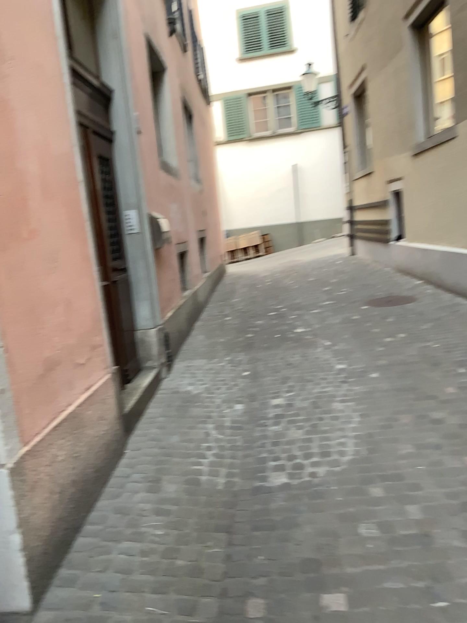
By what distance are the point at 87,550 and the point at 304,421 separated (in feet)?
5.62

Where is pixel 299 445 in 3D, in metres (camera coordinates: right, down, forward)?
(0.40, 0.84, 3.23)

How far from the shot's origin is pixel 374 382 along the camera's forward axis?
13.5 feet

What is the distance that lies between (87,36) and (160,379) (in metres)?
2.84

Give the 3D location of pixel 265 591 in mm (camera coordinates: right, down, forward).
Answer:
(122, 1117, 2070)

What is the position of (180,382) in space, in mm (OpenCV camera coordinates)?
(-467, 621, 4477)

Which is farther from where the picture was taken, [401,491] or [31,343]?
[401,491]

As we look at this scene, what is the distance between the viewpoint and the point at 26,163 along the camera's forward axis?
2.27m

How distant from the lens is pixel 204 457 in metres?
3.16

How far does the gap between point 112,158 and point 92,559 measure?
9.58ft

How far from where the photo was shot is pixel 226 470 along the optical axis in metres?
3.01

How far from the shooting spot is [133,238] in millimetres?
4273

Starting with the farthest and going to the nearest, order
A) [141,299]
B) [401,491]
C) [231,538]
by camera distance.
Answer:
[141,299]
[401,491]
[231,538]

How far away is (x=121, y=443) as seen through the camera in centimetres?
327

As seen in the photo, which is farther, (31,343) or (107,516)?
(107,516)

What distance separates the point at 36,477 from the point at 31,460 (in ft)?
0.27

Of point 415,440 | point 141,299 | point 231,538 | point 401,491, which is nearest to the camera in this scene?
point 231,538

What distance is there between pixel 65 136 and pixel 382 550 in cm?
250

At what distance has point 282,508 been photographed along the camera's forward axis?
259 centimetres

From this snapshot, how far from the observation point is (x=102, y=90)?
3928 mm

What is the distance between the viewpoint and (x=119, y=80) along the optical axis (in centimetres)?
411

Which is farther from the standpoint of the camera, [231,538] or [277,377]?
[277,377]

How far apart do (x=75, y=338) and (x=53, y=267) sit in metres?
0.38
